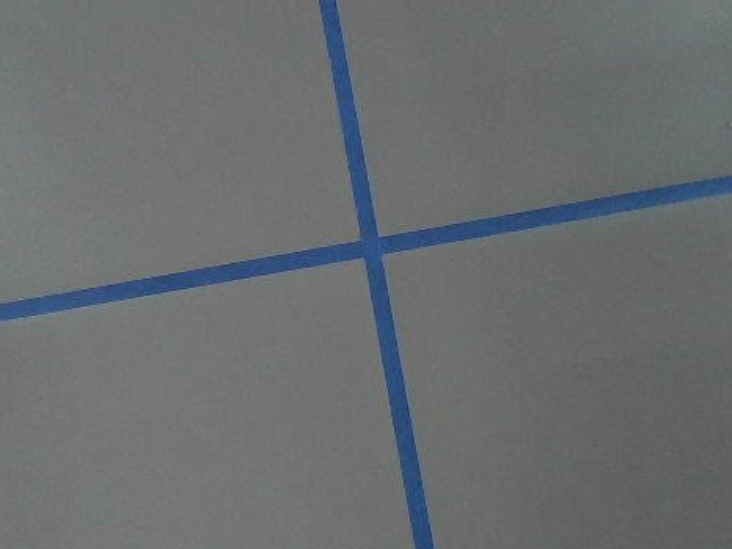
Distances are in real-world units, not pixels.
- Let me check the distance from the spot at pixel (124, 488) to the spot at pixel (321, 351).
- About 134 millimeters, straight-line.
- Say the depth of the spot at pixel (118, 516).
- 390 millimeters, roughly.
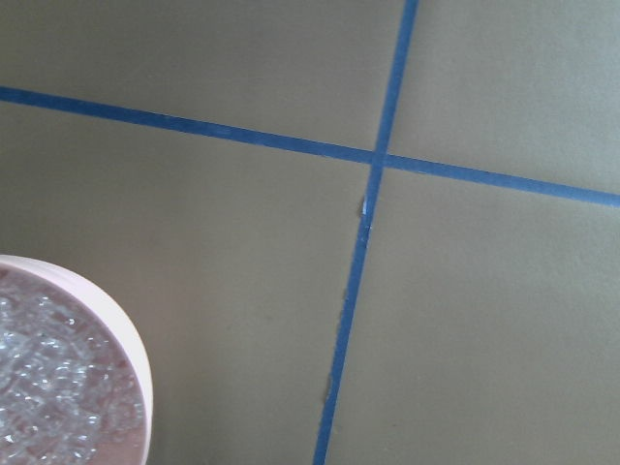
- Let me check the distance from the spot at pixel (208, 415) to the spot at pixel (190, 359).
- About 48 millimeters, straight-line.
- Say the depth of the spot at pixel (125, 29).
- 314 millimeters, roughly.
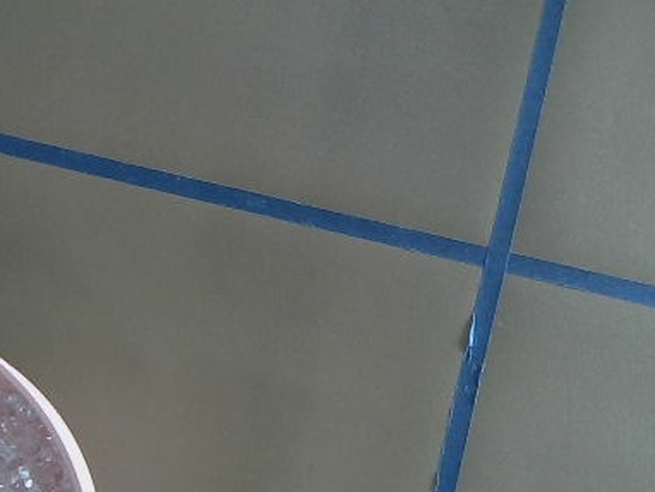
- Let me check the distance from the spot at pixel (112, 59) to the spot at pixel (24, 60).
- About 45 millimeters, straight-line.
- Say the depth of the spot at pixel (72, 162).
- 396 millimeters, roughly.
